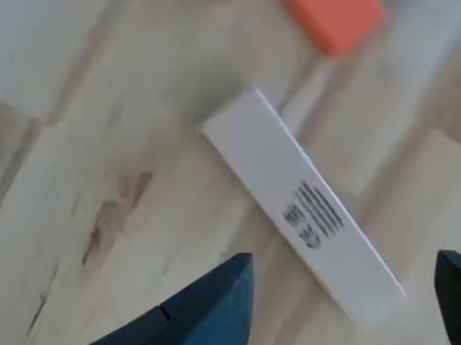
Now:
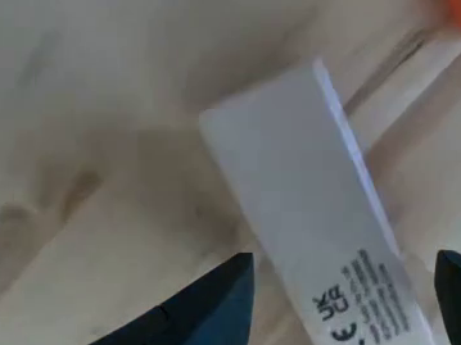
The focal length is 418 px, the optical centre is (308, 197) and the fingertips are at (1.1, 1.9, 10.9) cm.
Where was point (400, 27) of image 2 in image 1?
[294, 58]
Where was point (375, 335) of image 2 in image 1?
[324, 232]
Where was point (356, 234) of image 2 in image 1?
[297, 172]
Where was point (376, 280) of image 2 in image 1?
[315, 197]
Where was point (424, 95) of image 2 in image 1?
[321, 97]
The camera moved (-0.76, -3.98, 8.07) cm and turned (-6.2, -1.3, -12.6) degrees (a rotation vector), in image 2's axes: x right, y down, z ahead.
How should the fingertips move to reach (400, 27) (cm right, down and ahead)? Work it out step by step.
In image 1: (294, 58)
Lens distortion: small
Corrected for the turn = (294, 58) rotated by (6.2, 1.3, 12.6) degrees = (340, 7)
Disparity in x = 340 − 400 = -60 px
Pixels from centre = 340 − 308 = 32 px
Depth = (focal length × move right − pixels from centre × move ahead) / disparity = (418 × (-0.76) − 32 × 8.07) / (-60) = (-317.68 − 258.24) / (-60) = -575.92 / (-60) = 9.6 cm
Right of the camera = (x − centre x) × depth / focal length = (400 − 308) × 9.6 / 418 = 2.1 cm
Down from the camera = (y − centre y) × depth / focal length = (27 − 197) × 9.6 / 418 = -3.9 cm
Offset = (right, down, depth) − fingertips = (2.1, -3.9, 9.6) − (1.1, 1.9, 10.9) = (1.0, -5.8, -1.3) cm
Between the fingers? no
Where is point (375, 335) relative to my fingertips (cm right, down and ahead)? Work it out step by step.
In image 1: (324, 232)
Lens distortion: small
Corrected for the turn = (324, 232) rotated by (6.2, 1.3, 12.6) degrees = (330, 191)
Disparity in y = 191 − 335 = -144 px
Pixels from centre = 191 − 197 = -6 px
Depth = (focal length × move down − pixels from centre × move ahead) / disparity = (418 × (-3.98) − (-6) × 8.07) / (-144) = (-1663.64 − (-48.42)) / (-144) = -1615.22 / (-144) = 11.2 cm
Right of the camera = (x − centre x) × depth / focal length = (375 − 308) × 11.2 / 418 = 1.8 cm
Down from the camera = (y − centre y) × depth / focal length = (335 − 197) × 11.2 / 418 = 3.7 cm
Offset = (right, down, depth) − fingertips = (1.8, 3.7, 11.2) − (1.1, 1.9, 10.9) = (0.7, 1.8, 0.3) cm
Between the fingers? no
